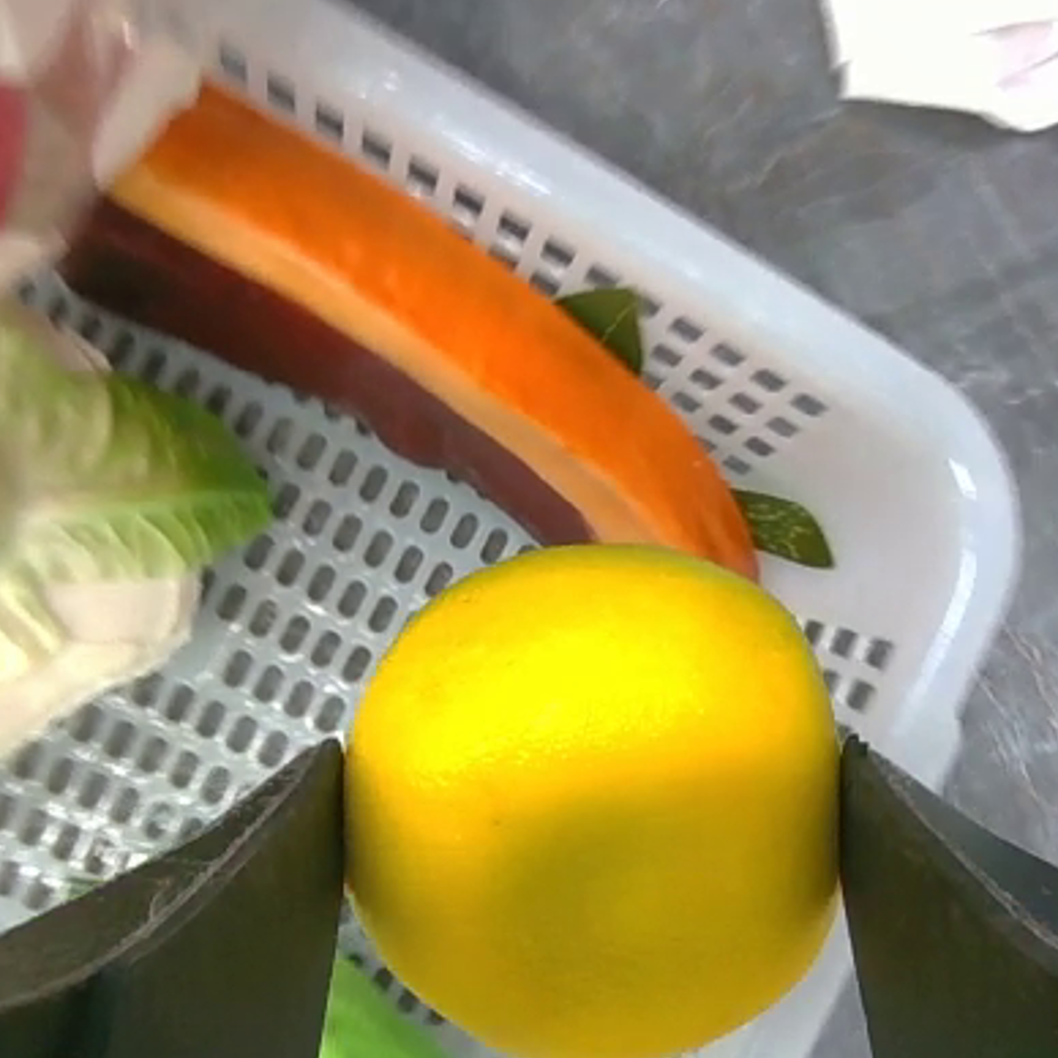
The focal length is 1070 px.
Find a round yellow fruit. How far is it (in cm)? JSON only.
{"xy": [595, 762], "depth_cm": 12.5}
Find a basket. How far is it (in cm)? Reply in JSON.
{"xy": [813, 413], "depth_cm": 22.7}
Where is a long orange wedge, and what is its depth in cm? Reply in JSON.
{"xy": [244, 238], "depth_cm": 19.3}
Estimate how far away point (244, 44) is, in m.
0.192
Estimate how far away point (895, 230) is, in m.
0.326
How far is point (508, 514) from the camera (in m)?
0.290
